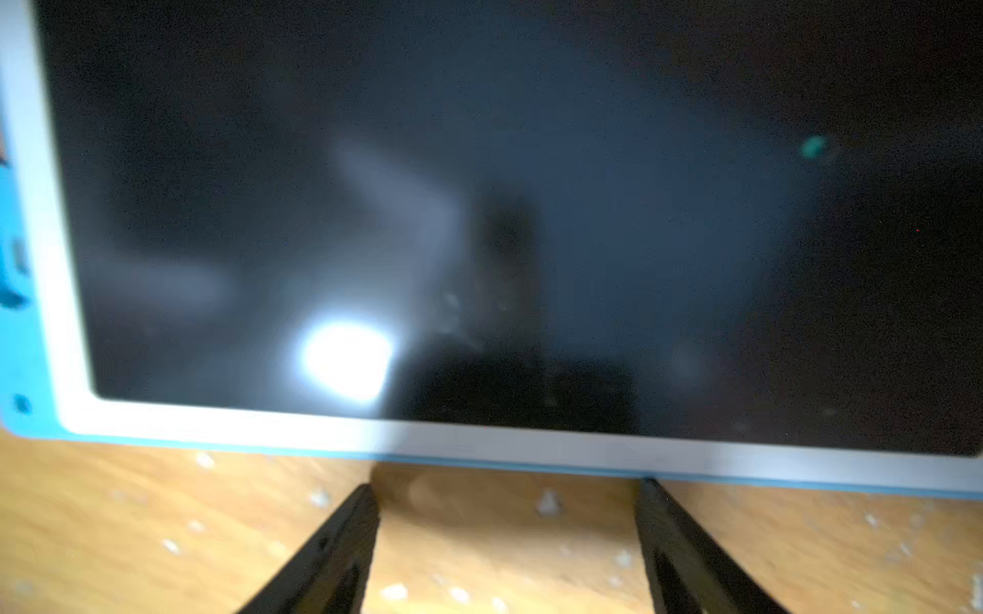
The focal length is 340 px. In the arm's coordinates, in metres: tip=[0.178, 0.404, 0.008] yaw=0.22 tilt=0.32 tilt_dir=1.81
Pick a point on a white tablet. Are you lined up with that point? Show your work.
White tablet: at (578, 237)
Spot straight below the gripper: (494, 501)
Gap right in the image ≈ 0.019 m
Gap up in the image ≈ 0.067 m
Image right, in the arm's axes = (cos(yaw), sin(yaw)) = (cos(0.22), sin(0.22)) = (0.976, 0.218)
Image up, in the arm's axes = (-sin(yaw), cos(yaw)) = (-0.218, 0.976)
Move = gap right * image right + gap up * image up = 0.019 * (0.976, 0.218) + 0.067 * (-0.218, 0.976) = (0.004, 0.070) m
Target = tip + move = (0.178, 0.404) + (0.004, 0.070) = (0.182, 0.474) m
Length of the move = sqrt(0.004^2 + 0.070^2) = 0.070 m
Lined up (within 0.02 m)? 0.070 >= 0.02, so no
